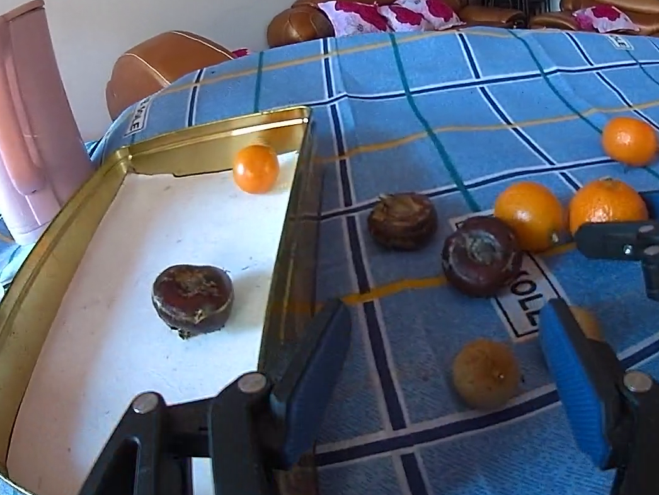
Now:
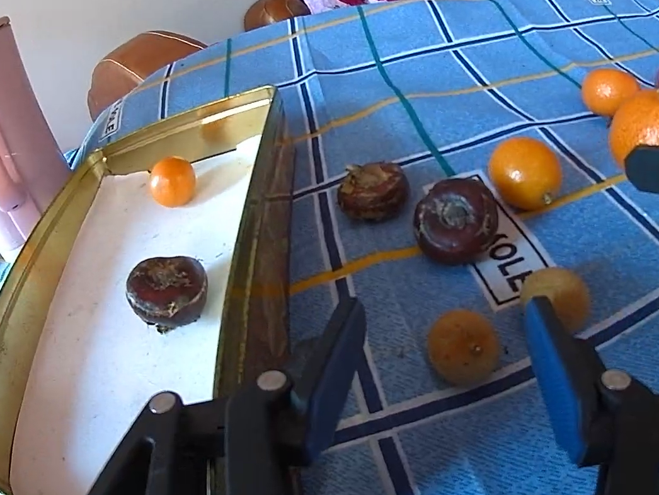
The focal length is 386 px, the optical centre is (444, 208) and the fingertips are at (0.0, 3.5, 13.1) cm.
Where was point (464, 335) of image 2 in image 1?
[488, 362]
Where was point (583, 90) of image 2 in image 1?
[603, 136]
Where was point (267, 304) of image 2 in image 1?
[298, 322]
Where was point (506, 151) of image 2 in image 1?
[516, 191]
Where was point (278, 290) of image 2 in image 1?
[306, 308]
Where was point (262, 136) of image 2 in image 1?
[298, 155]
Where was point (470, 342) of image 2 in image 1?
[494, 369]
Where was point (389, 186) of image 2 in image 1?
[420, 217]
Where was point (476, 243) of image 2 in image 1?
[501, 278]
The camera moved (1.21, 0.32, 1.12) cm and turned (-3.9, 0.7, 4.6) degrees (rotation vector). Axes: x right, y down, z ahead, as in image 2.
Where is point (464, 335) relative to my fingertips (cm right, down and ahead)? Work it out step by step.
Same point in image 1: (488, 362)
Lens distortion: too large to triangulate
Depth ≈ 12.4 cm
Right of the camera = (x − centre x) × depth ÷ focal length = (464 − 444) × 12.4 ÷ 386 = 0.6 cm
Down from the camera = (y − centre y) × depth ÷ focal length = (335 − 208) × 12.4 ÷ 386 = 4.1 cm
From the fingertips = (right, down, depth) − fingertips = (0.6, 4.1, 12.4) − (0.0, 3.5, 13.1) = (0.6, 0.6, -0.7) cm
If I closed now, would that point be between the fingertips? yes
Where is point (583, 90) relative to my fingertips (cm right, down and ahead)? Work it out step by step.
Same point in image 1: (603, 136)
Lens distortion: too large to triangulate
Depth ≈ 27.0 cm
Right of the camera ≈ 10.6 cm
Down from the camera ≈ -9.0 cm
From the fingertips = (right, down, depth) − fingertips = (10.6, -9.0, 27.0) − (0.0, 3.5, 13.1) = (10.6, -12.5, 13.9) cm
If I closed now, would that point be between the fingertips? no
